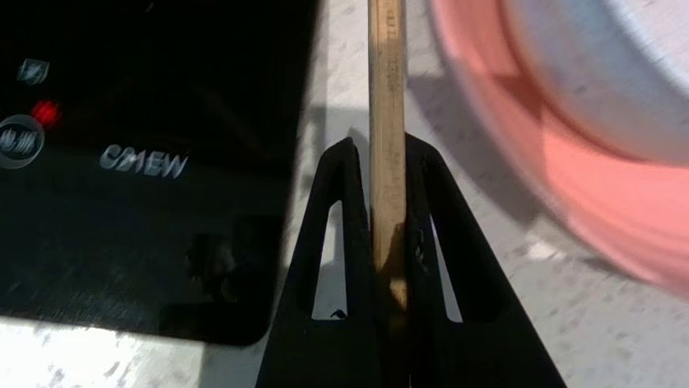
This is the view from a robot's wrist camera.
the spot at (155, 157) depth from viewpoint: 14.0 cm.
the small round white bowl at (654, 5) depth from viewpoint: 17.0 cm.
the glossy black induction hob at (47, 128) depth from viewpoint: 13.7 cm.
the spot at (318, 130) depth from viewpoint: 15.1 cm.
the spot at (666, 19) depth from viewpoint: 17.0 cm.
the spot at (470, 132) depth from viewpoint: 15.9 cm.
